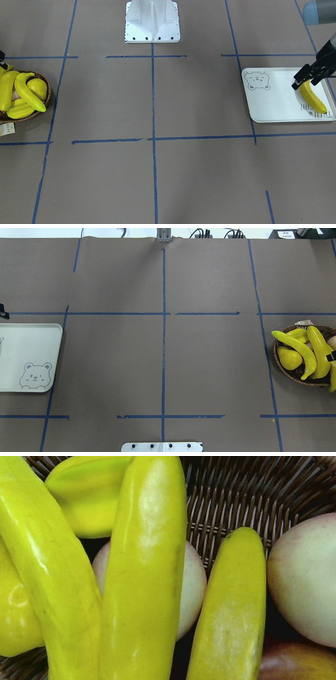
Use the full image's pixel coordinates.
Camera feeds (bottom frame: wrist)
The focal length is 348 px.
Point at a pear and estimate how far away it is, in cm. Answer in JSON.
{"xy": [1, 610], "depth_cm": 21.2}
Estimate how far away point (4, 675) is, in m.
0.251
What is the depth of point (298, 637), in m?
0.224
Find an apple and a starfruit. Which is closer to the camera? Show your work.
Apple: pixel (321, 577), depth ≈ 19.1 cm
Starfruit: pixel (86, 490), depth ≈ 22.2 cm
Comparison: 19.1 < 22.2
Closer to the camera: apple
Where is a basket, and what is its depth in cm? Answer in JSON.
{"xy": [235, 467], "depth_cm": 25.4}
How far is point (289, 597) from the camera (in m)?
0.207
